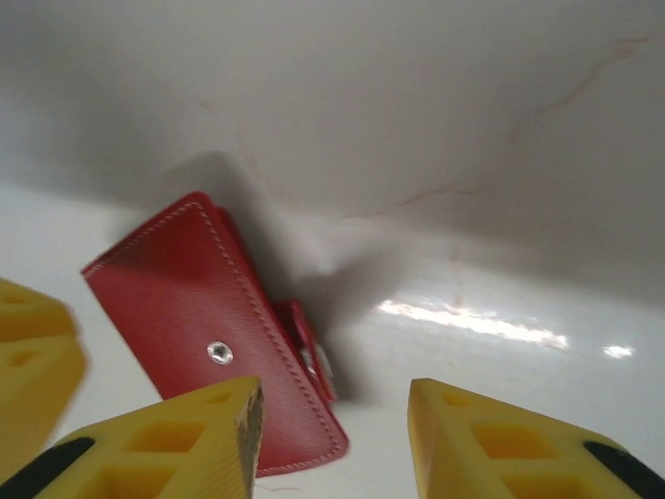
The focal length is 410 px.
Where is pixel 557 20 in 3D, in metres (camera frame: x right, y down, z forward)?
(0.053, -0.054, 0.095)

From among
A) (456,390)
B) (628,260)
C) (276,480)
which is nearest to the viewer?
(456,390)

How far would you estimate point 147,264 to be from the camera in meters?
0.146

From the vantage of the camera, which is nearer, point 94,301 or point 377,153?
point 377,153

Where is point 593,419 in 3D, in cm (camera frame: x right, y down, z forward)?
(7.9, 5.1, 12.1)

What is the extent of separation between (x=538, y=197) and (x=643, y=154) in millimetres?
24

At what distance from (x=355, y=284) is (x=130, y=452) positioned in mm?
90

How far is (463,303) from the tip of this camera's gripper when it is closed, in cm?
5.4

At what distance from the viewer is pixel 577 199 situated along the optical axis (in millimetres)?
105

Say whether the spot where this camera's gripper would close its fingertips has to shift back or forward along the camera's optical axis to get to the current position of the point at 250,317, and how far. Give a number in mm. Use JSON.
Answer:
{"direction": "forward", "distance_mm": 44}

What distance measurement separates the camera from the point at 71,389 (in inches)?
4.28

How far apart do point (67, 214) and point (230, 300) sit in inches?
4.19

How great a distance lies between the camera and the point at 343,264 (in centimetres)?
13.8

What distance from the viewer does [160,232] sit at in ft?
0.454

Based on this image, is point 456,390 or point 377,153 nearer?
point 456,390

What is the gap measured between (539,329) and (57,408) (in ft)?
0.440

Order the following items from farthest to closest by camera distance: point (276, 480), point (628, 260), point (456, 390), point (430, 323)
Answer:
point (276, 480), point (430, 323), point (628, 260), point (456, 390)

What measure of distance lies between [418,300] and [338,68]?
75mm

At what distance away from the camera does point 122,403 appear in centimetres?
22.3

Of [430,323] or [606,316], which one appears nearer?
[606,316]

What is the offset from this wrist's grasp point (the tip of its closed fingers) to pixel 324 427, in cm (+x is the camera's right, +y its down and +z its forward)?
(-0.3, 2.8, 4.6)

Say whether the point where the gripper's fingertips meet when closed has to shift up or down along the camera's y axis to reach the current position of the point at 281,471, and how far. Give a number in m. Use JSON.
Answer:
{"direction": "down", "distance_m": 0.049}

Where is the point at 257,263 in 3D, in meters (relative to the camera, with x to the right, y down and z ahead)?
(-0.027, 0.005, 0.153)

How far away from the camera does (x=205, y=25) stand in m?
0.130

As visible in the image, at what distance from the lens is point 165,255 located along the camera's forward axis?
141 mm

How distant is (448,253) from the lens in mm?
123

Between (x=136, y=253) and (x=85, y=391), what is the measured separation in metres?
0.141
